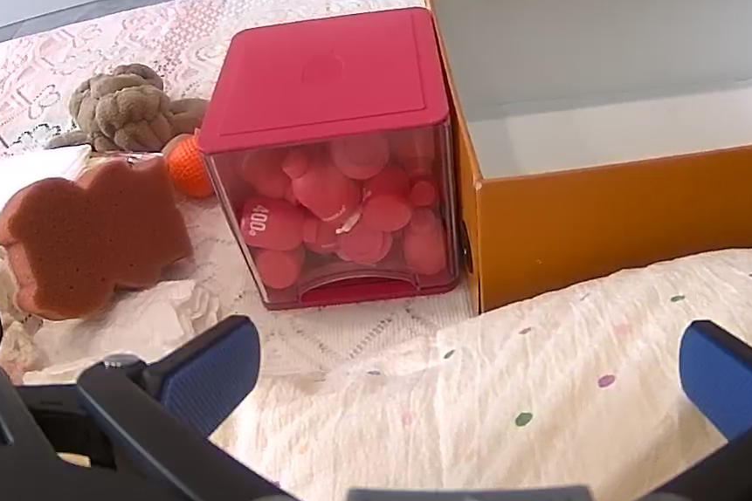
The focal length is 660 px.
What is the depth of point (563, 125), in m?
0.452
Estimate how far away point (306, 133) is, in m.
0.278
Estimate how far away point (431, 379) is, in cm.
21.3
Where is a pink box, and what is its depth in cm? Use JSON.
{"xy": [324, 141], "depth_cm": 28.3}
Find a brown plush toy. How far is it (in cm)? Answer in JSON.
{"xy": [120, 110], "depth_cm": 39.0}
